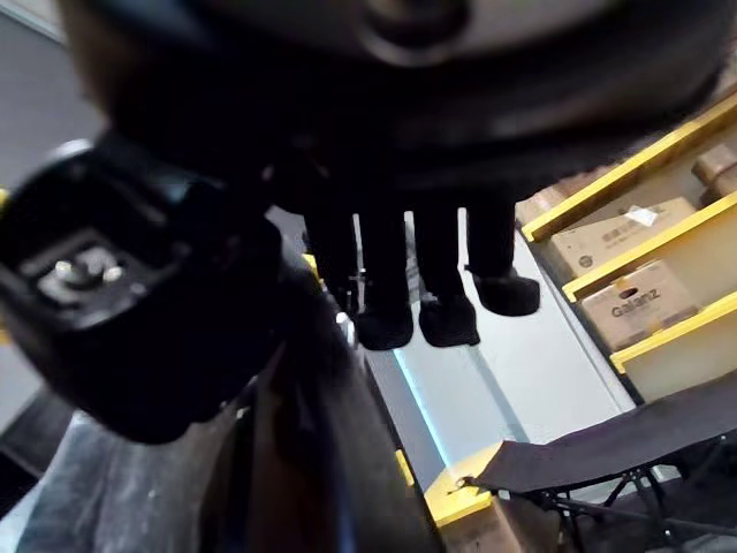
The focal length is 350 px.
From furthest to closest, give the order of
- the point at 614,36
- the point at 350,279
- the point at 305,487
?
the point at 350,279, the point at 305,487, the point at 614,36

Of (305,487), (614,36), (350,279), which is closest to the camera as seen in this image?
(614,36)

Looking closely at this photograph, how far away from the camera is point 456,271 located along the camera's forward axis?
109 mm

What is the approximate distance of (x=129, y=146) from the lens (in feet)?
0.18

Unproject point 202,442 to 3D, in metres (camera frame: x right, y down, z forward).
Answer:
(-0.038, 0.034, 0.074)

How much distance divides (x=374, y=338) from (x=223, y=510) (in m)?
0.06

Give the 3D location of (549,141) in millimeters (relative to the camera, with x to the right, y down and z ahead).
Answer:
(28, -23, 57)

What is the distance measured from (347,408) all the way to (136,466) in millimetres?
51

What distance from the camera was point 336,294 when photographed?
0.10 meters

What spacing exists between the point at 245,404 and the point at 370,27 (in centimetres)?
7.5

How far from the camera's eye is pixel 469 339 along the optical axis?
117 millimetres

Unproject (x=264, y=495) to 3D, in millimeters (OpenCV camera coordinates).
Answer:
(-24, 46, 75)

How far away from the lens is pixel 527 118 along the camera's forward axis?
0.173ft

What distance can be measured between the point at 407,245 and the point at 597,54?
6.4 cm

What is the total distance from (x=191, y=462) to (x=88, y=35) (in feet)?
0.26

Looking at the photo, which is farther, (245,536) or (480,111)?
(245,536)

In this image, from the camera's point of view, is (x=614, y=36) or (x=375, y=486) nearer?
(x=614, y=36)

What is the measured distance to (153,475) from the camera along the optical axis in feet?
0.26

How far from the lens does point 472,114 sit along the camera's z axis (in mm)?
52

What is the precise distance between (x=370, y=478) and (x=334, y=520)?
12 millimetres

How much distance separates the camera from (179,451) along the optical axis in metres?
0.07

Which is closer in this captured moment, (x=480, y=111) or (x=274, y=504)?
(x=480, y=111)

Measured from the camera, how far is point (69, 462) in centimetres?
8.1
